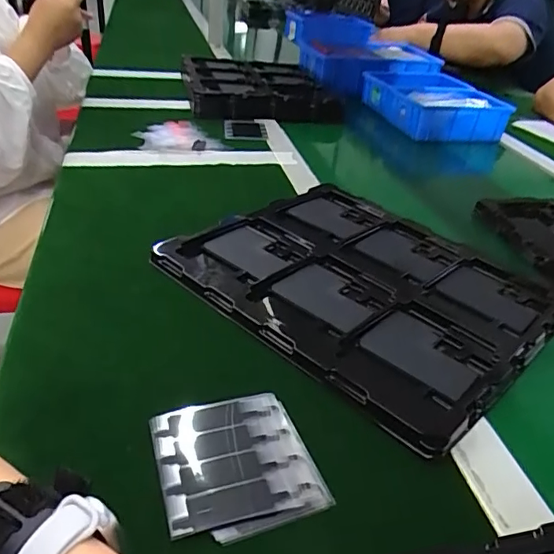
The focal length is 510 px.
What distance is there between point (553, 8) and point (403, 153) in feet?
3.881

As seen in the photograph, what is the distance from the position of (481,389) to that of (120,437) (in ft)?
0.869

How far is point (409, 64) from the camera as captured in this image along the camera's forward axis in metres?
1.193

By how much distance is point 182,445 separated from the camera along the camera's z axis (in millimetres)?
329

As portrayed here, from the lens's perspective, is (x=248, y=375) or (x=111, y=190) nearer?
(x=248, y=375)

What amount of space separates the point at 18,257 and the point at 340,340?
636mm

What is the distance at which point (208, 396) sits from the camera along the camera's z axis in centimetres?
36.7

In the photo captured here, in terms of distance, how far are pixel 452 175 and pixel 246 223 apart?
70.5cm

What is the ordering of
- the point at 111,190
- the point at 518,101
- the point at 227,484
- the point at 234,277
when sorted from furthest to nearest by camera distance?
1. the point at 518,101
2. the point at 111,190
3. the point at 234,277
4. the point at 227,484

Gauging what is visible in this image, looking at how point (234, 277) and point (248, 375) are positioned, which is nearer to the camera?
point (248, 375)

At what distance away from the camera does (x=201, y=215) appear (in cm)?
70.4

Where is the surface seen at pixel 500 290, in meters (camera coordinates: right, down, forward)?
(0.229, 0.014, 0.527)

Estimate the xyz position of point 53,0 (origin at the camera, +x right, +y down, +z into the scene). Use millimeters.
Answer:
(-346, -428, 792)

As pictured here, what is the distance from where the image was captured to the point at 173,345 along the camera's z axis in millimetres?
411

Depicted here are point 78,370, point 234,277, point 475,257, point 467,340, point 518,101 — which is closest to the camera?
point 78,370

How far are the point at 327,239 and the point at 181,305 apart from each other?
0.197 meters

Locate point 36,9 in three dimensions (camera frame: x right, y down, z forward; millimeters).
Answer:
(-393, -437, 838)

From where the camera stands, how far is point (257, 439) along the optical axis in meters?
0.337

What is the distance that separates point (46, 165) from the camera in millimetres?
884

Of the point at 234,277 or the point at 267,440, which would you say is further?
the point at 234,277

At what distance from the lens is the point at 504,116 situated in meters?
1.006

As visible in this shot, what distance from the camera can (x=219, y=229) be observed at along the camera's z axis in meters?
0.556

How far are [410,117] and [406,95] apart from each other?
0.095 metres
